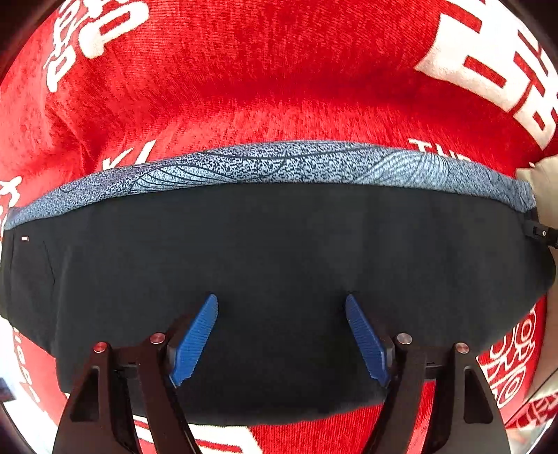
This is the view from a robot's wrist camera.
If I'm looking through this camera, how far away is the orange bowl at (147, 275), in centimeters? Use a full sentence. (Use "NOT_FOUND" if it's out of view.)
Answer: NOT_FOUND
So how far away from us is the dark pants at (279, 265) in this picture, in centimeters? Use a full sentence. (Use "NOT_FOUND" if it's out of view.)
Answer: The distance from the camera to the dark pants at (279, 265) is 12 cm.
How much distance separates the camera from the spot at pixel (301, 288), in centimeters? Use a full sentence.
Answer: Measured from the camera, the spot at pixel (301, 288) is 12 cm away.
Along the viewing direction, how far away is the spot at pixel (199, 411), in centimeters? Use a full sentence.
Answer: From the lens, the spot at pixel (199, 411) is about 9 cm away.
